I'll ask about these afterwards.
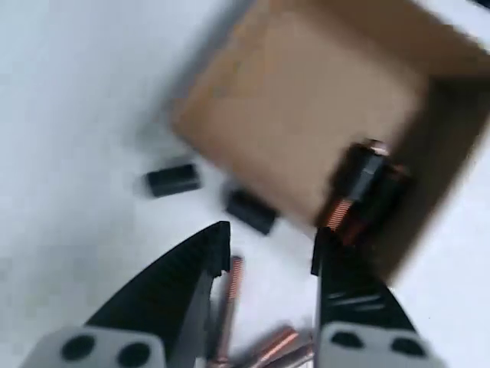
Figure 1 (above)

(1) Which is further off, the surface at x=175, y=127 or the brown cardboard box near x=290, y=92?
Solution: That would be the brown cardboard box near x=290, y=92.
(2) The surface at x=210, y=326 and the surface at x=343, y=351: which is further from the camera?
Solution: The surface at x=210, y=326 is further.
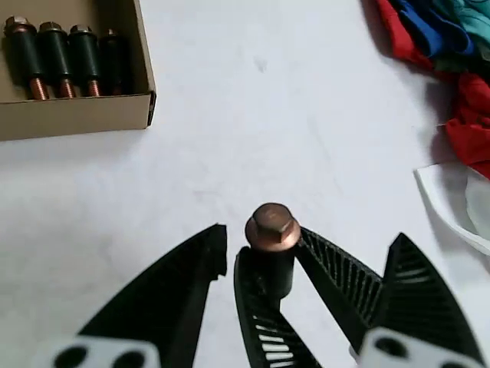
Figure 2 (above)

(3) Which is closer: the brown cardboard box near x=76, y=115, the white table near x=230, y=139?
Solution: The brown cardboard box is the nearer one.
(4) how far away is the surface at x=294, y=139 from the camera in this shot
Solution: The depth is 32.5 centimetres.
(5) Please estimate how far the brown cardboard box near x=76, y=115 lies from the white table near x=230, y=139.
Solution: Somewhere around 12.2 centimetres.
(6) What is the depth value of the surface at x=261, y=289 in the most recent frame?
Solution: Somewhere near 12.7 centimetres.
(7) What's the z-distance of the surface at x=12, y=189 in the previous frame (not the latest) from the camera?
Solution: About 22.6 centimetres.
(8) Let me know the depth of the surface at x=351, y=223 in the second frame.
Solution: About 31.3 centimetres.
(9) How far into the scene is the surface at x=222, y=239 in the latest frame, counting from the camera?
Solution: The depth is 13.0 centimetres.
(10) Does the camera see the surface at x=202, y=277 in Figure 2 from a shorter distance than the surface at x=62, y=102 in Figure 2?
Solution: yep
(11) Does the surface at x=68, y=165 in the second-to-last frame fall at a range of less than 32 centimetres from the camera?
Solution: yep
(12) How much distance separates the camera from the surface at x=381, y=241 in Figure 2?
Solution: I'd say 31.6 centimetres.
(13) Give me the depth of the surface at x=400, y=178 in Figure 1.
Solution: I'd estimate 22.1 centimetres.
